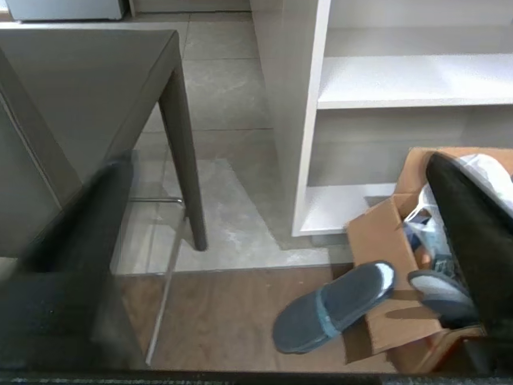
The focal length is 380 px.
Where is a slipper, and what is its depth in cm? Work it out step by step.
Location: (333, 309)
Endpoints: (323, 286), (345, 328)
Apparent size = sqrt((345 - 323)^2 + (328 - 286)^2) = 47 px
Actual size: about 8.9 cm
Depth = focal length * actual size / apparent size = 380 * 8.9 / 47 = 72.0 cm
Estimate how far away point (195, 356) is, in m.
0.75
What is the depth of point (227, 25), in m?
1.99
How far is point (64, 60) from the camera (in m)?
0.49
